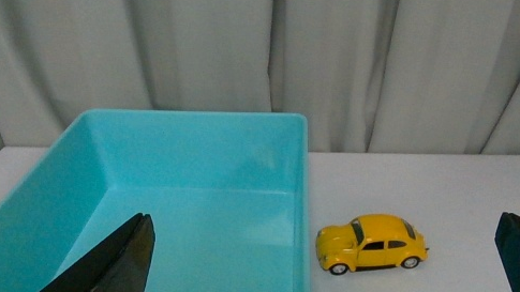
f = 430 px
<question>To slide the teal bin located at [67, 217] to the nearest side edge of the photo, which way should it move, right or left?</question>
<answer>left</answer>
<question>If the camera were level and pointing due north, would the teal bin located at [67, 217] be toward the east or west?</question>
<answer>west</answer>
